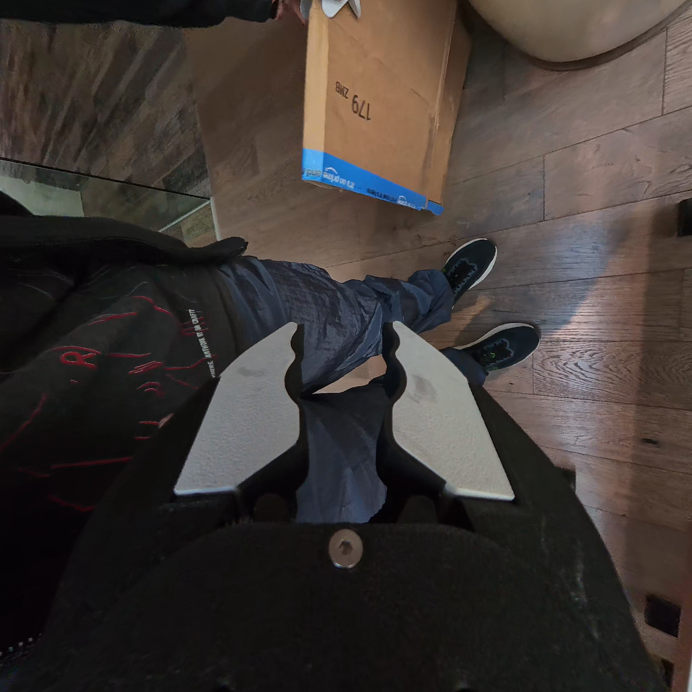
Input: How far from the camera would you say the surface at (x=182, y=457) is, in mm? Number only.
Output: 68
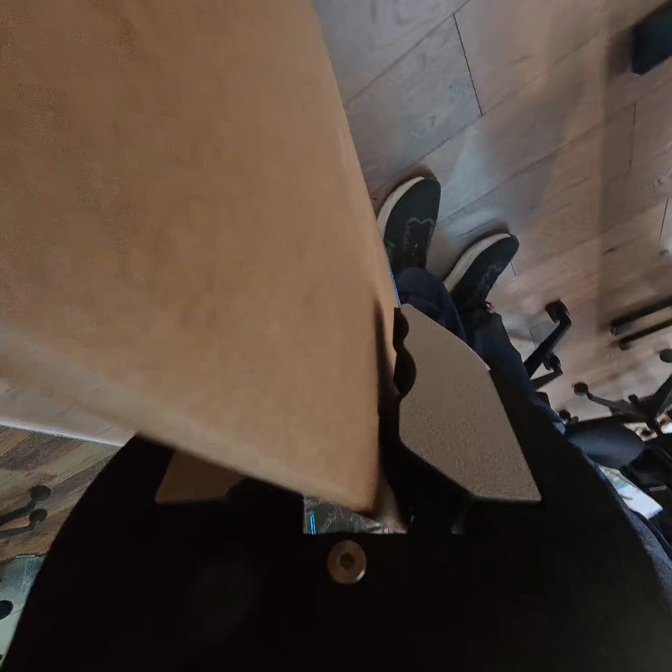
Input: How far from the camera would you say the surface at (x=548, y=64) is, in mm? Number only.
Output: 546
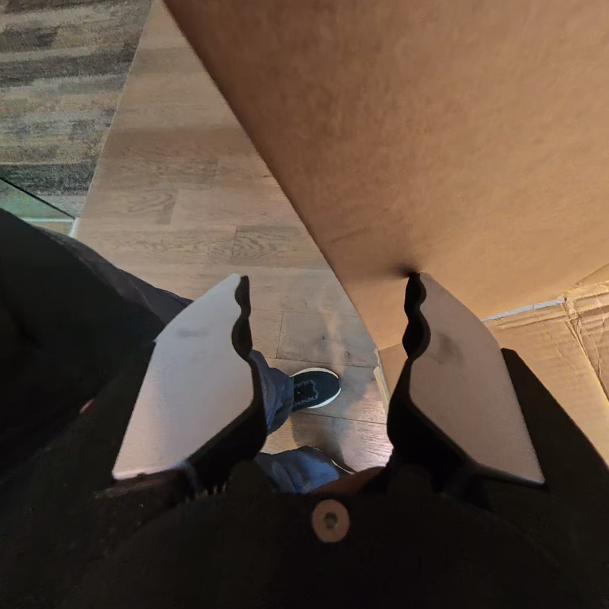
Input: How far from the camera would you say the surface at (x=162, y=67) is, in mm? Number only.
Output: 1619
